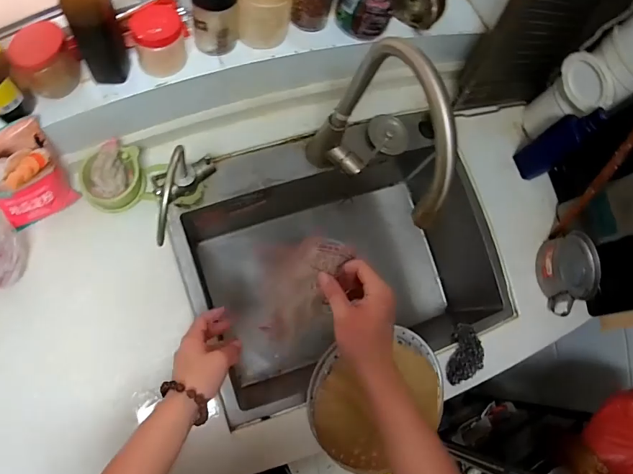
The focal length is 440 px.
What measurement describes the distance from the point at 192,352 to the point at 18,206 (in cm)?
38.3

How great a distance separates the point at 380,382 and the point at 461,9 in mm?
720

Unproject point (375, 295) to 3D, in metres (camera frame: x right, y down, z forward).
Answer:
(0.066, 0.063, 0.483)

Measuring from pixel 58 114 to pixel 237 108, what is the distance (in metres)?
0.300

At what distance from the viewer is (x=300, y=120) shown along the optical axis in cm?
79.9

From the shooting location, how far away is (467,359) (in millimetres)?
736

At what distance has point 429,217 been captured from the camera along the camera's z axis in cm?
47.0

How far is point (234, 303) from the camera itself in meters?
0.935

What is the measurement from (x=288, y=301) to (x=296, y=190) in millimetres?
299

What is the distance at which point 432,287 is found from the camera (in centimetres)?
101.3

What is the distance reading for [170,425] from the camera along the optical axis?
1.339ft

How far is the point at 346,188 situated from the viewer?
90.8 cm

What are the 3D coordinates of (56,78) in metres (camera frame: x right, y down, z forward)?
(-0.346, -0.237, 0.516)

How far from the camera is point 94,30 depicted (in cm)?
46.2

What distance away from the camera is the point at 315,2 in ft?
2.009

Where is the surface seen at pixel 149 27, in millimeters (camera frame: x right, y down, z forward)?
(-198, -283, 505)
